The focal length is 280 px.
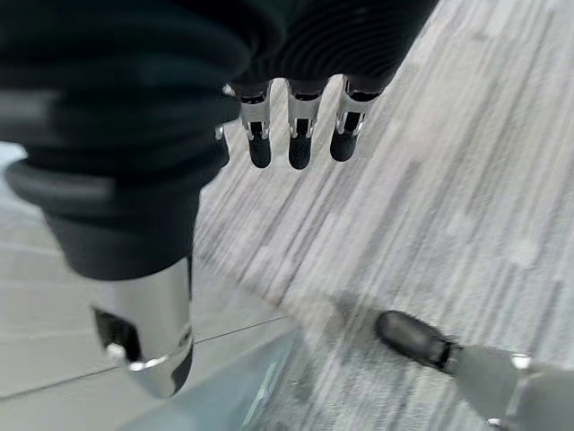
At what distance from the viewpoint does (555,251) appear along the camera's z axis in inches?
18.61

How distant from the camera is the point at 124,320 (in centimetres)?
6.8

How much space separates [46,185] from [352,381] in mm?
546

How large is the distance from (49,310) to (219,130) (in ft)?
0.61

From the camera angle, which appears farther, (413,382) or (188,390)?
(413,382)

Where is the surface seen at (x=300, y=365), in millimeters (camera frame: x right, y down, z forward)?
(49, 247, 511)

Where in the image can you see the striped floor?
[449,180]

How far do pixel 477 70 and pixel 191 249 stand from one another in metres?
0.75

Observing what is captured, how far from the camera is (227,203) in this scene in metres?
0.63

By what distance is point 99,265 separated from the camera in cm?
5.9

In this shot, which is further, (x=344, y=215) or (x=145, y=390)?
(x=344, y=215)

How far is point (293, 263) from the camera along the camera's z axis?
1.847ft

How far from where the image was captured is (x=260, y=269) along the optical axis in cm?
57.4

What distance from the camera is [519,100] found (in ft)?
1.82

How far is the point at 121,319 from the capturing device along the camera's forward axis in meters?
0.07

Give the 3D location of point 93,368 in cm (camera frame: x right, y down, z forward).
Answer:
(-9.5, 7.5, 15.1)

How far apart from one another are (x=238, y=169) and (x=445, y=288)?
0.47 m
